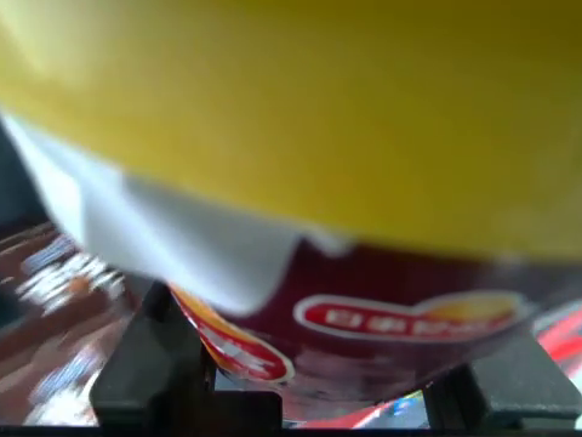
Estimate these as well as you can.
(1) Please compare the point at column 114, row 328 and the point at column 67, row 276 and say which is nearer to the camera. Tell me briefly.
Solution: The point at column 114, row 328, it seems.
(2) I need the actual distance from the point at column 67, row 276 to the point at column 538, row 372, not the on-screen one. Tell me briefly.
Solution: About 0.370 m, straight-line.
(3) Nearer to camera: the point at column 1, row 375, or the point at column 41, row 228? Answer in a sentence.
Solution: That would be the point at column 1, row 375.
(4) please estimate depth for the point at column 57, row 380
Tell me briefly.
Solution: About 0.245 m.
(5) What is the distance between the camera and the point at column 27, row 300? Answer in a sentence.
Solution: I'd estimate 0.343 m.
(6) How much distance lies between the point at column 27, row 300 and the point at column 41, row 228, point to point? Answer in a sentence.
Solution: It's about 0.071 m.
